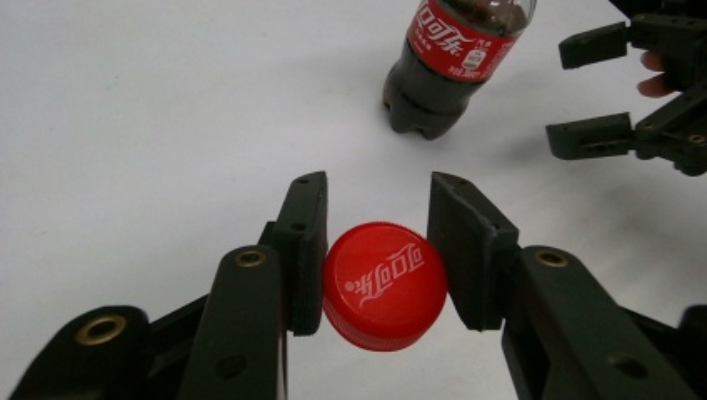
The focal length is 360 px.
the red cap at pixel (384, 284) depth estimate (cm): 8.8
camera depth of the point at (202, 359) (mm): 51
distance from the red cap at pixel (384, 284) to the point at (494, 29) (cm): 17.1
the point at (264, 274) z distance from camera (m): 0.069
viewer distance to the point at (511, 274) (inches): 3.1
